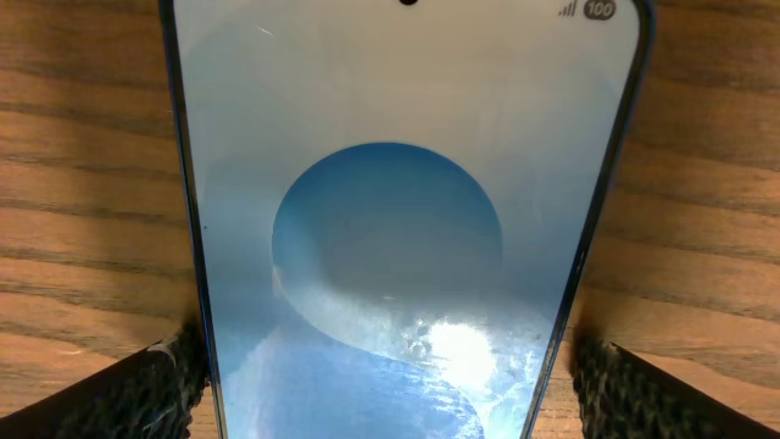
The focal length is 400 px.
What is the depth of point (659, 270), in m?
0.086
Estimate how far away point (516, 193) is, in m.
0.071
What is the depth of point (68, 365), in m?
0.097
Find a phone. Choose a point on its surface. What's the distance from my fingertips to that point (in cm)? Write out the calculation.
Where the fingertips would meet: pixel (389, 360), depth ~ 9.5 cm
Phone: pixel (402, 126), depth ~ 6.6 cm
Ahead = object depth - fingertip depth = 6.6 - 9.5 = -2.9 cm
Right of the fingertips ~ 0.3 cm
Down from the fingertips ~ -4.9 cm
Distance = sqrt(ahead**2 + right**2 + down**2) = sqrt((-2.9)**2 + 0.3**2 + (-4.9)**2) = 5.7 cm
